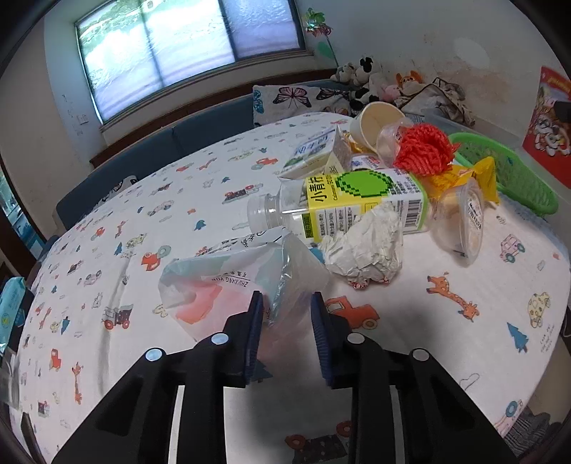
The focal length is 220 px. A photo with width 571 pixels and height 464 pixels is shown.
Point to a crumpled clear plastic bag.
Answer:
(228,282)

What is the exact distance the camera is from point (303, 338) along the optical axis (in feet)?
0.445

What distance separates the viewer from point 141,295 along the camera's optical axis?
7.53 inches

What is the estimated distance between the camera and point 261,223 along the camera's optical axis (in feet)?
0.609

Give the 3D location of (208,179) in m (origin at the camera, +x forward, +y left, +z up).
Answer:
(0.350, 0.130, 0.109)

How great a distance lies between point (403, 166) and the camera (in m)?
0.172

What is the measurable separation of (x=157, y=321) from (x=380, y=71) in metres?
1.545

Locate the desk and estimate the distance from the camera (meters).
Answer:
(464, 321), 0.109 meters

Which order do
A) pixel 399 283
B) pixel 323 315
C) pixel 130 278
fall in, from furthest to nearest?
pixel 130 278 > pixel 399 283 > pixel 323 315

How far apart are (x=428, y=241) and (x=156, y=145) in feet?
4.436

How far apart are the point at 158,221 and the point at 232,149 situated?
0.794ft

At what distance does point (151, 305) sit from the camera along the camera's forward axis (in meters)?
0.180

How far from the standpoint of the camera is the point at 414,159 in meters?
0.162

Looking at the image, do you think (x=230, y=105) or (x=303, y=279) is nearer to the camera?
(x=303, y=279)

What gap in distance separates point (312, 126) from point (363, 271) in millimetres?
442

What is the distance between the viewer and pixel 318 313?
3.93 inches

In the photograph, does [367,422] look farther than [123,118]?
No

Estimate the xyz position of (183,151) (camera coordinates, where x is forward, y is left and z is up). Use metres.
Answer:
(1.097, 0.582, 0.528)

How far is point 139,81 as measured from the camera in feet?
3.977
